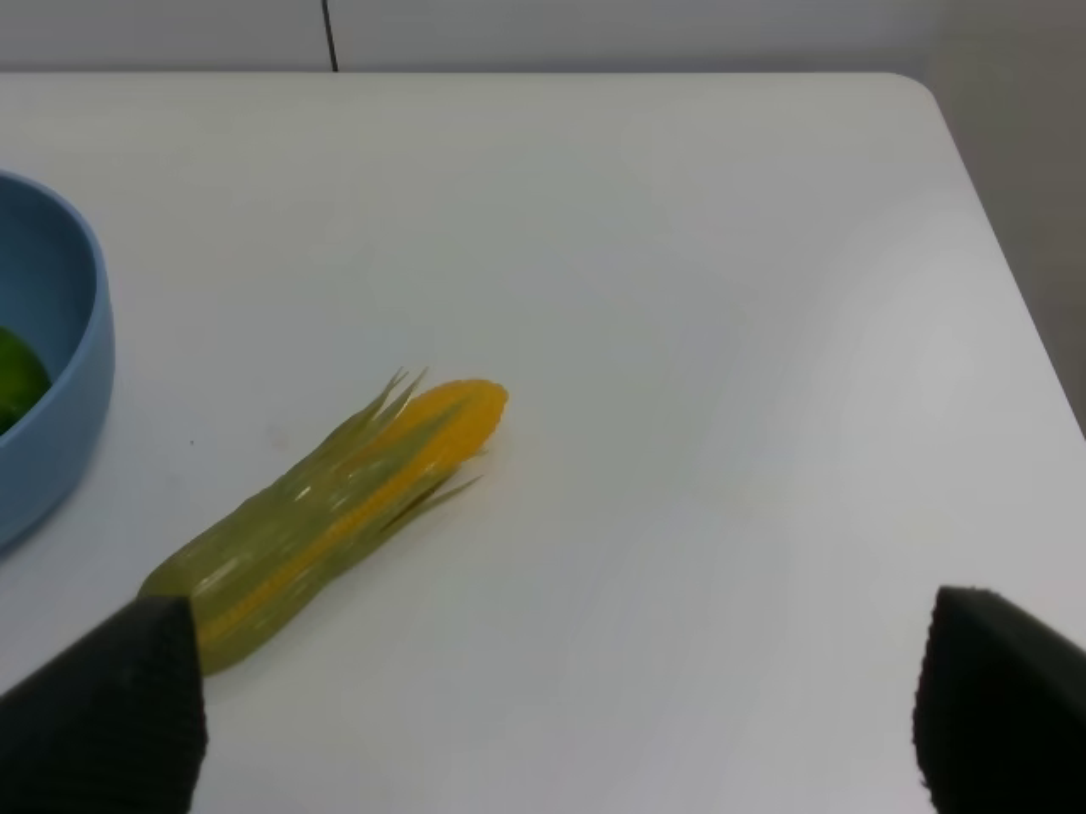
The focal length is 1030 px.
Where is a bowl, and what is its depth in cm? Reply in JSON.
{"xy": [55, 292], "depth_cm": 47.4}
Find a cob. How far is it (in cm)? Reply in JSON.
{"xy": [255, 568], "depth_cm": 40.0}
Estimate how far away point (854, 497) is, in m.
0.475
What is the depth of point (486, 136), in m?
0.648
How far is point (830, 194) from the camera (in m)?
0.619
